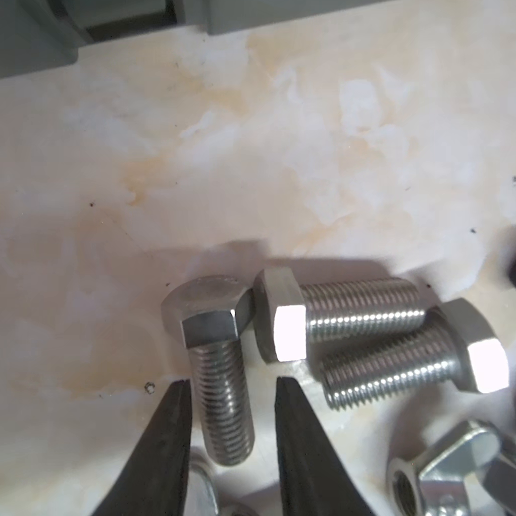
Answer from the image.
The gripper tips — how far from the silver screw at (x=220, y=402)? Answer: 0.5 cm.
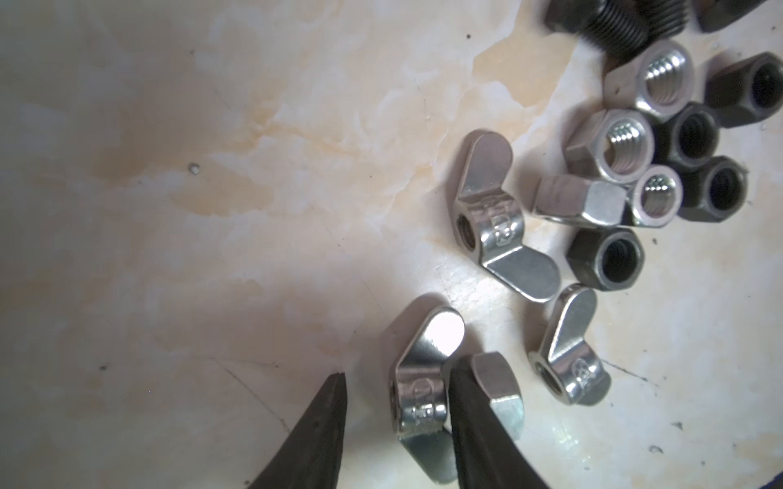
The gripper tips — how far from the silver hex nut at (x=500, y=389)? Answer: 3.5 cm.
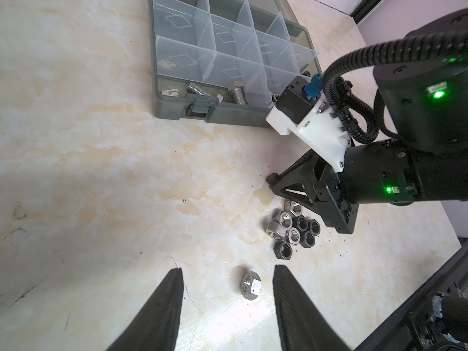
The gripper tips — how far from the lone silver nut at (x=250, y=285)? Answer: 14.2 cm.
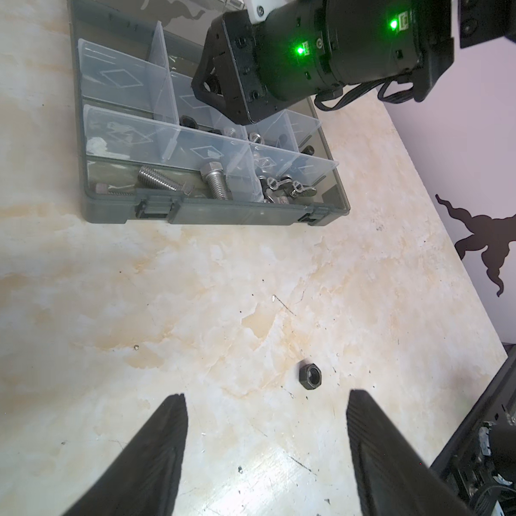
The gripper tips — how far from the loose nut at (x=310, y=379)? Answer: 22.3 cm.
